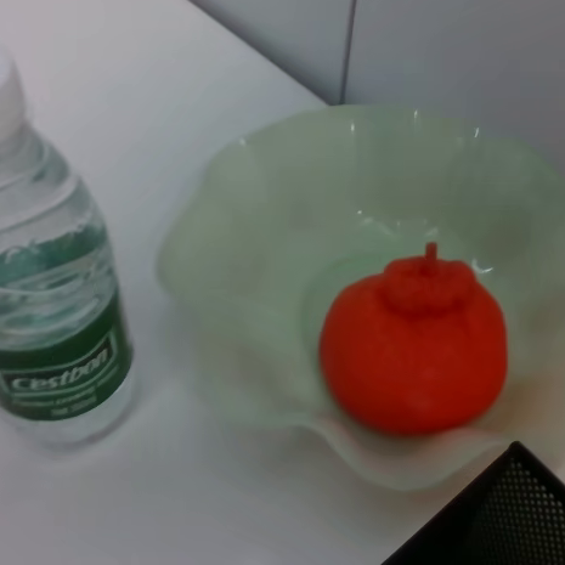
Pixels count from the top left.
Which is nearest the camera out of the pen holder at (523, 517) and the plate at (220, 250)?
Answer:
the pen holder
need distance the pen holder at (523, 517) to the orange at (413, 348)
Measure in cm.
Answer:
9.0 cm
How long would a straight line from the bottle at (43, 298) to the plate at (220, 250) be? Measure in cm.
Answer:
11.4 cm
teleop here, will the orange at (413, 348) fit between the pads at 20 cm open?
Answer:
yes
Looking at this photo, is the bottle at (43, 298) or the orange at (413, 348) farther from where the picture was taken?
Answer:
the orange
